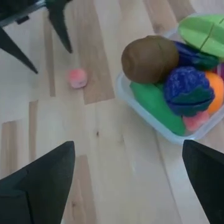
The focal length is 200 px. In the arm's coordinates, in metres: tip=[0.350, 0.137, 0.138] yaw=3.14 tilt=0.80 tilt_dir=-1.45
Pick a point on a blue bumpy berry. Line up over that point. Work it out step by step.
Blue bumpy berry: pixel (188, 86)
Spot straight below the gripper: (134, 181)
Gap right in the picture ≈ 0.056 m
Gap up in the picture ≈ 0.074 m
Picture right, in the arm's axes = (cos(yaw), sin(yaw)) = (cos(3.14), sin(3.14)) = (-1.000, 0.002)
Picture up, in the arm's axes = (-sin(yaw), cos(yaw)) = (-0.002, -1.000)
Move = gap right × picture right + gap up × picture up = 0.056 × (-1.000, 0.002) + 0.074 × (-0.002, -1.000) = (-0.056, -0.074) m
Target = tip + move = (0.350, 0.137) + (-0.056, -0.074) = (0.294, 0.063) m
Length of the move = √((-0.056)² + (-0.074)²) = 0.093 m
Lined up already (within 0.02 m)? 0.093 ≥ 0.02, so no
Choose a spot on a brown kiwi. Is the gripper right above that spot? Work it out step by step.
Brown kiwi: pixel (150, 59)
Spot straight below the gripper: (134, 181)
Gap right in the picture ≈ 0.023 m
Gap up in the picture ≈ 0.114 m
Picture right, in the arm's axes = (cos(yaw), sin(yaw)) = (cos(3.14), sin(3.14)) = (-1.000, 0.002)
Picture up, in the arm's axes = (-sin(yaw), cos(yaw)) = (-0.002, -1.000)
Move = gap right × picture right + gap up × picture up = 0.023 × (-1.000, 0.002) + 0.114 × (-0.002, -1.000) = (-0.023, -0.114) m
Target = tip + move = (0.350, 0.137) + (-0.023, -0.114) = (0.327, 0.023) m
Length of the move = √((-0.023)² + (-0.114)²) = 0.116 m
Lined up (within 0.02 m)? 0.116 ≥ 0.02, so no
